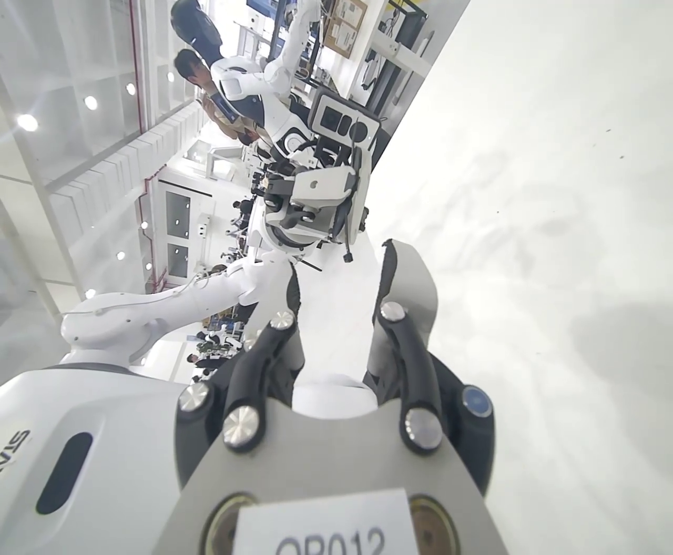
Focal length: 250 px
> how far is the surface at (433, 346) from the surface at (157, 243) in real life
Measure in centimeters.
718.1 cm
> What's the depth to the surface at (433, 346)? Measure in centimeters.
29.0 cm
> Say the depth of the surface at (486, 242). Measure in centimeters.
26.0 cm
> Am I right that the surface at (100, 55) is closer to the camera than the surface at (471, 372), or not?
nope
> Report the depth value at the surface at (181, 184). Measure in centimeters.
544.5 cm
